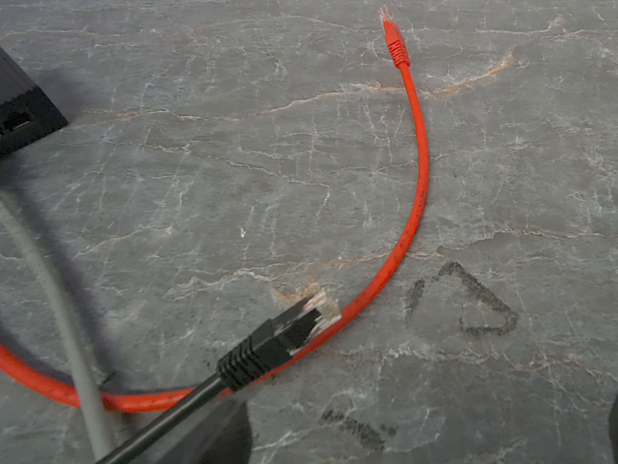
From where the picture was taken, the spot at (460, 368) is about 170 mm away.
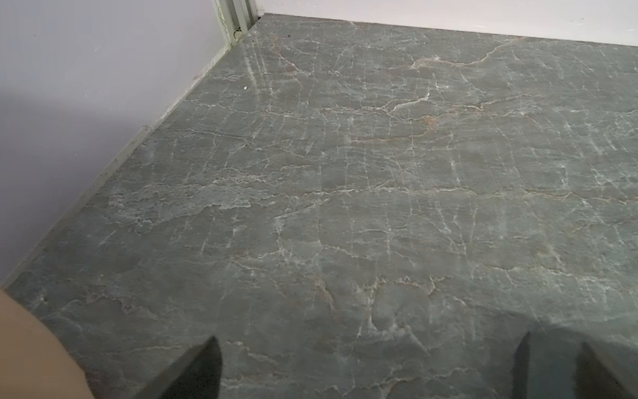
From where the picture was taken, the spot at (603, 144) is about 236 mm away.
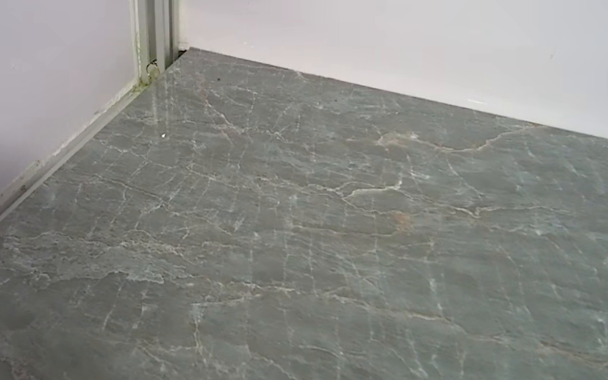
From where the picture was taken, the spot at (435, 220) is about 327 mm away.
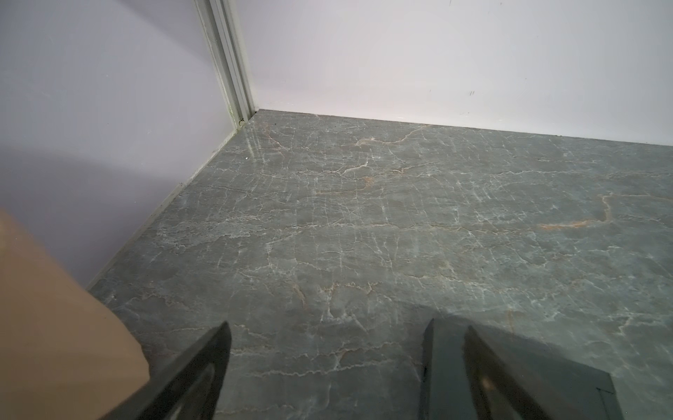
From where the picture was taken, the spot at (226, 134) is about 422 mm away.
